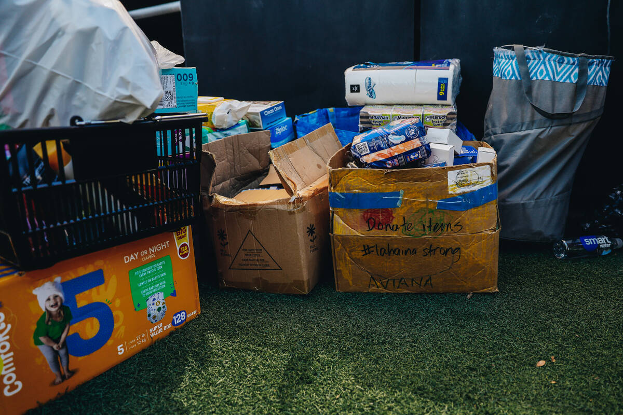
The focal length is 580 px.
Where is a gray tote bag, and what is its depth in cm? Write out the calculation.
Location: (541, 133)
Edge pixels: (526, 239), (554, 50)
Apparent span = sqrt((554 - 526)^2 + (239 - 50)^2) = 191 px
True span: about 56.9 cm
Distance = focal length * true span / apparent span = 580 * 56.9 / 191 = 172.8 cm
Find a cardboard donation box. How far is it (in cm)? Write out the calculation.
Location: (414, 227)
Edge pixels: (331, 222), (498, 232)
Apparent span = sqrt((498 - 331)^2 + (232 - 222)^2) = 167 px
True span: about 43.3 cm
Distance = focal length * true span / apparent span = 580 * 43.3 / 167 = 150.4 cm
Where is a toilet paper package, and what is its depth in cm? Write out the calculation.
Location: (404, 83)
Edge pixels: (345, 85), (460, 80)
Apparent span = sqrt((460 - 345)^2 + (85 - 80)^2) = 115 px
True span: about 36.9 cm
Distance = focal length * true span / apparent span = 580 * 36.9 / 115 = 186.1 cm
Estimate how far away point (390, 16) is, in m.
2.090
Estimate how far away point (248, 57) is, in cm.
242.2
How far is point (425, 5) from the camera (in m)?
2.029
